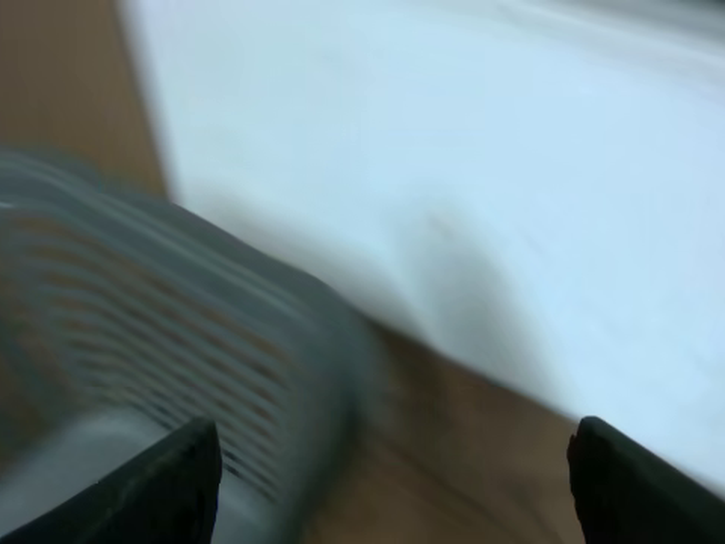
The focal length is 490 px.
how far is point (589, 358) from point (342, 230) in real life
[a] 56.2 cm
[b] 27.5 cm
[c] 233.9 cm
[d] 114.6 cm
b
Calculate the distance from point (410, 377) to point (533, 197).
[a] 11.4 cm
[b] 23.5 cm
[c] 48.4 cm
b
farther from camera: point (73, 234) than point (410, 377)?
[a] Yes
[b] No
b
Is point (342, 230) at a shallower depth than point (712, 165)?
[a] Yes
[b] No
b
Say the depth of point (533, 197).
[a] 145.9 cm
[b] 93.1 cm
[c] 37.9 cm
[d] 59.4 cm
c
